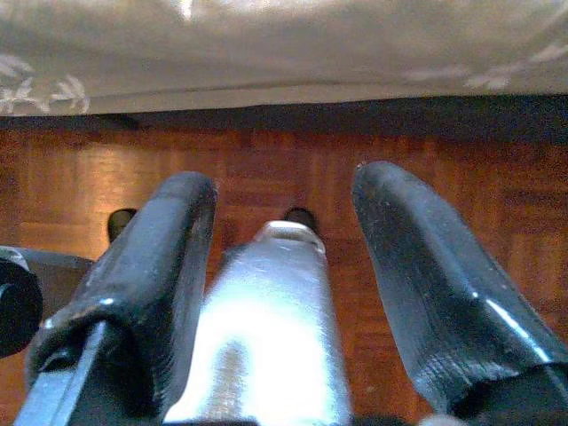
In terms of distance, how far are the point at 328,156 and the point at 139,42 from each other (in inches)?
17.39

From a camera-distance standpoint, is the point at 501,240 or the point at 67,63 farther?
the point at 501,240

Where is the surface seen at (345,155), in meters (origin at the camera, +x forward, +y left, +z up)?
(0.682, -0.123, 0.101)

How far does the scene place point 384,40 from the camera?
28.3 cm

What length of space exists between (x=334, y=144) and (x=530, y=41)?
0.404 m

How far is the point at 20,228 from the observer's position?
689 mm

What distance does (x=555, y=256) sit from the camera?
28.15 inches

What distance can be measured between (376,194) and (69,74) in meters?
0.387

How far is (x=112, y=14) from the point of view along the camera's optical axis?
0.266 m

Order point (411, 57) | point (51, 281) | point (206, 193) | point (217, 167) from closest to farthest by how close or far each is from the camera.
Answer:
point (206, 193), point (411, 57), point (51, 281), point (217, 167)

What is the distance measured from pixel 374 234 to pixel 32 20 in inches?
12.64

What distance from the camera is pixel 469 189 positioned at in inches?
27.51

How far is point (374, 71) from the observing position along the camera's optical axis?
33.1 cm

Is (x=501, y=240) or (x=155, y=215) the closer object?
(x=155, y=215)

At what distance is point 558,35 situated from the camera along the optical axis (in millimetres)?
282

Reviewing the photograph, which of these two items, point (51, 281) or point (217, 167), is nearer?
point (51, 281)

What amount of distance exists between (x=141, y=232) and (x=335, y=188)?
637 millimetres

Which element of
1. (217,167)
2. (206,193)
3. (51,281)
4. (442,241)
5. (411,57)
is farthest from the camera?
(217,167)

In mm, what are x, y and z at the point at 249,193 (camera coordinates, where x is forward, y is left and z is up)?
(683, 60, 28)

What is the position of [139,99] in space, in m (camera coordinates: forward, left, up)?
(0.414, 0.164, 0.127)

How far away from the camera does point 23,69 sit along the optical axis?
13.93 inches

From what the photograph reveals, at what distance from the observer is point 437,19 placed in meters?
0.263

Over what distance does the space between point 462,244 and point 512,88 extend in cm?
40.3
